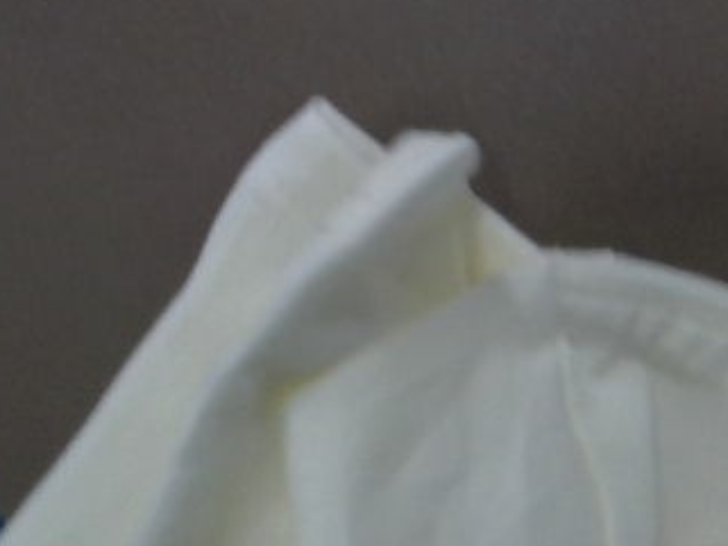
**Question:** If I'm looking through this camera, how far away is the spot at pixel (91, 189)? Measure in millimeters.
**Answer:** Somewhere near 199 millimeters.

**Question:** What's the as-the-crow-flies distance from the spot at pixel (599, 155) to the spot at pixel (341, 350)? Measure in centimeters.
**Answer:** About 5.5 centimeters, straight-line.

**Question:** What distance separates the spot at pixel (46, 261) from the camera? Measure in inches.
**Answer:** 7.9 inches from the camera.

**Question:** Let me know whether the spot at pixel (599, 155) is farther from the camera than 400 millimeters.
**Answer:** No

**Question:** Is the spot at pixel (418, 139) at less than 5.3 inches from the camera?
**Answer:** No

